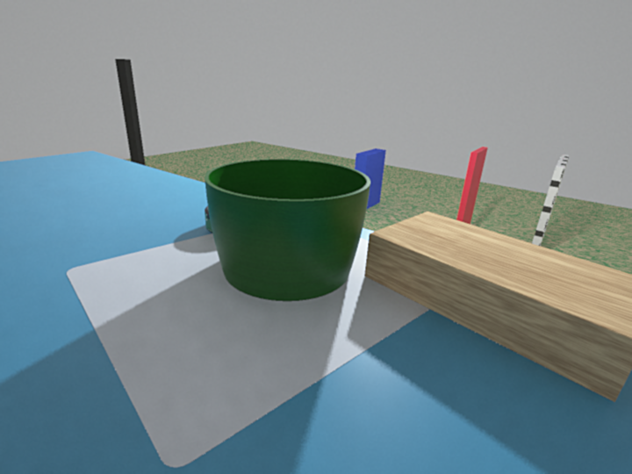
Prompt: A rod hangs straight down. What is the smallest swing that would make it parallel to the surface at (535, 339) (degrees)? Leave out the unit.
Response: 0

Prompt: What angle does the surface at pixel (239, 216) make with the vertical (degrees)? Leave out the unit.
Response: 3

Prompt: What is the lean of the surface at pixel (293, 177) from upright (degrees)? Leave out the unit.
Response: 3

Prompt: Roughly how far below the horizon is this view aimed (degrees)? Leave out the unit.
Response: 24

